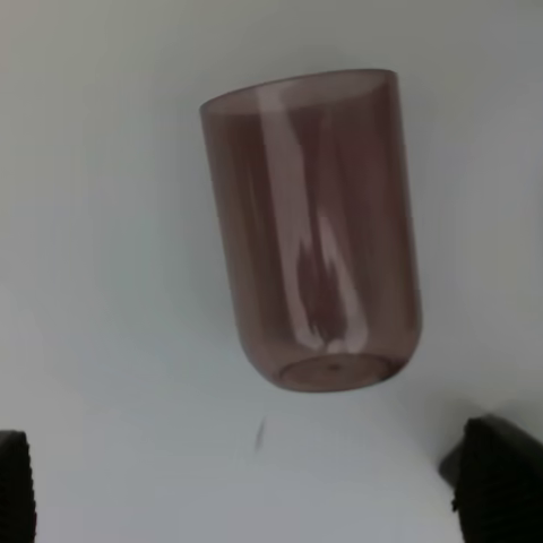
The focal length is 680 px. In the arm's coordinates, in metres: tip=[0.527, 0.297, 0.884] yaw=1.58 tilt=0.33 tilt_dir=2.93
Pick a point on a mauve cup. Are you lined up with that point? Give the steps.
Mauve cup: pixel (307, 149)
Going straight down, the gripper lands at: (210, 316)
Offset right in the picture ~ 0.030 m
Offset up in the picture ~ 0.062 m
Picture right, in the arm's axes = (cos(yaw), sin(yaw)) = (cos(1.58), sin(1.58)) = (-0.009, 1.000)
Picture up, in the arm's axes = (-sin(yaw), cos(yaw)) = (-1.000, -0.009)
Move = offset right * picture right + offset up * picture up = 0.030 * (-0.009, 1.000) + 0.062 * (-1.000, -0.009) = (-0.062, 0.029) m
Target = tip + move = (0.527, 0.297) + (-0.062, 0.029) = (0.465, 0.326) m
Distance to move = sqrt((-0.062)**2 + 0.029**2) = 0.068 m
Lined up (within 0.02 m)? 0.068 >= 0.02, so no
